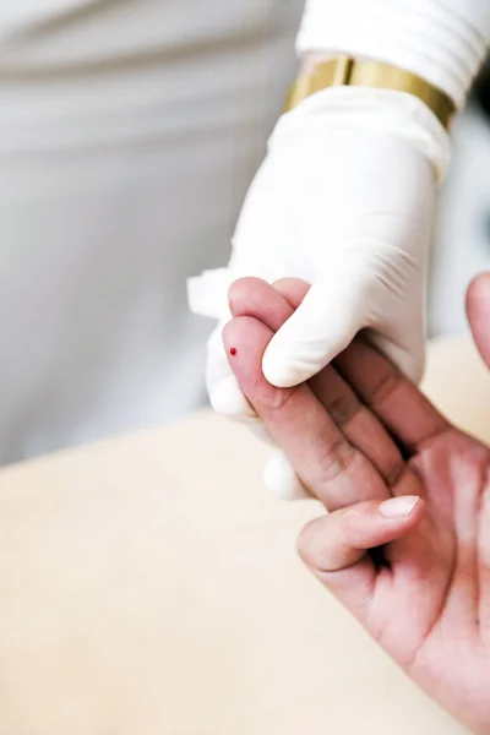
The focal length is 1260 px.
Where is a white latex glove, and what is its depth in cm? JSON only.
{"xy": [333, 239], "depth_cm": 50.6}
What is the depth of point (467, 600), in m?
0.481
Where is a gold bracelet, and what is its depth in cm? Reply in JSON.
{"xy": [370, 80], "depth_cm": 52.9}
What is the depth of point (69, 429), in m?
0.662
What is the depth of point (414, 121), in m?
0.522
